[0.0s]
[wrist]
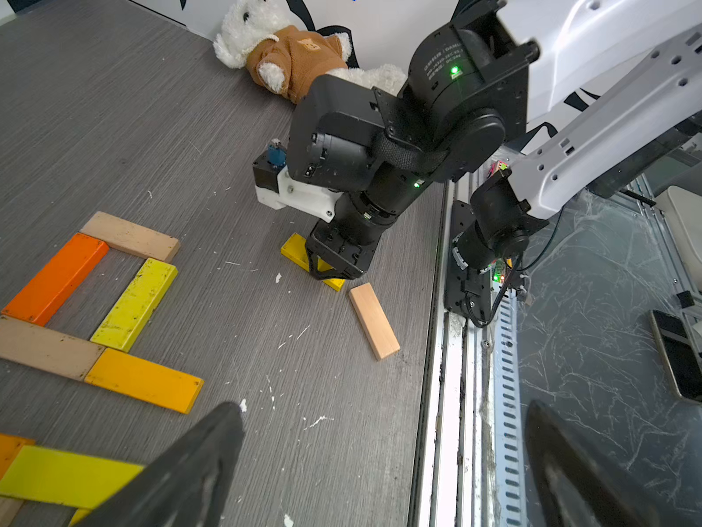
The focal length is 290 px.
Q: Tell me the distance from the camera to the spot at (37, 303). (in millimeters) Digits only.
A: 309
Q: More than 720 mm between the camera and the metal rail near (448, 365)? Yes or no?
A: No.
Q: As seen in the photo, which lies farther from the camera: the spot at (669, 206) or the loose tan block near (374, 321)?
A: spot at (669, 206)
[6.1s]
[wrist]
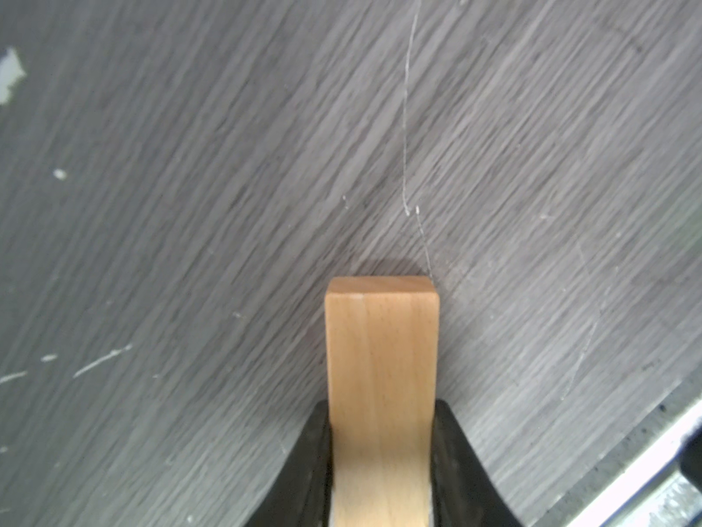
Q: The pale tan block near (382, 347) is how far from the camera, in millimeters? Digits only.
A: 74
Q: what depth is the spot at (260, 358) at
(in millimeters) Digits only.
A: 94
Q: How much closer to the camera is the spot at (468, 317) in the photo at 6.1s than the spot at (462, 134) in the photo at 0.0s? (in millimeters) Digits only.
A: 89
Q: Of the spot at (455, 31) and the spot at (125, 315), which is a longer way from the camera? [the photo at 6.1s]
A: spot at (125, 315)
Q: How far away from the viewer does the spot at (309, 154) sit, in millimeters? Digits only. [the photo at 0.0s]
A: 193
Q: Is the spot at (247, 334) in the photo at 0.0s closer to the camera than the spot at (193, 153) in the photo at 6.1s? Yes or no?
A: No.
